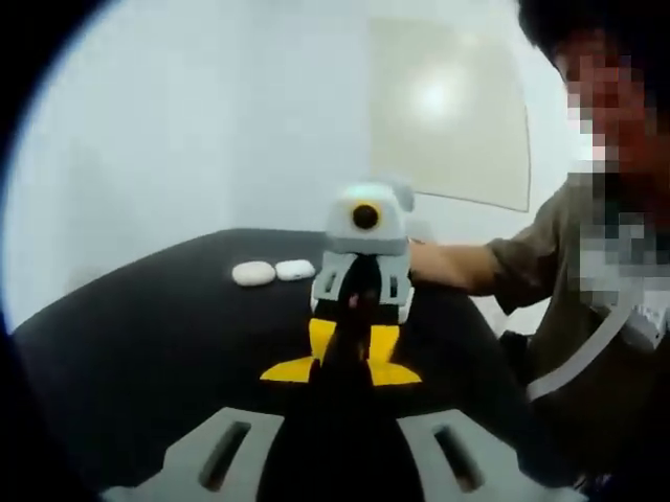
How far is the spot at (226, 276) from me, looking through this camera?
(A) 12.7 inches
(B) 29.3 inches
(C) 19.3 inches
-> (A)
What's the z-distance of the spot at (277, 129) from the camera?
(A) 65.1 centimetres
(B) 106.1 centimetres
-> (A)
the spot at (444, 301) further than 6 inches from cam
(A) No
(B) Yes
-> (B)
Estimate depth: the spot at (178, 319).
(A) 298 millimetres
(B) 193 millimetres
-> (B)
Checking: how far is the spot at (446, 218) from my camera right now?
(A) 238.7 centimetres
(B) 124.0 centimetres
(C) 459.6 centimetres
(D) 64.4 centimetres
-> (D)
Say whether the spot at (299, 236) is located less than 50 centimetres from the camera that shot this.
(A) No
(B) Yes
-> (A)
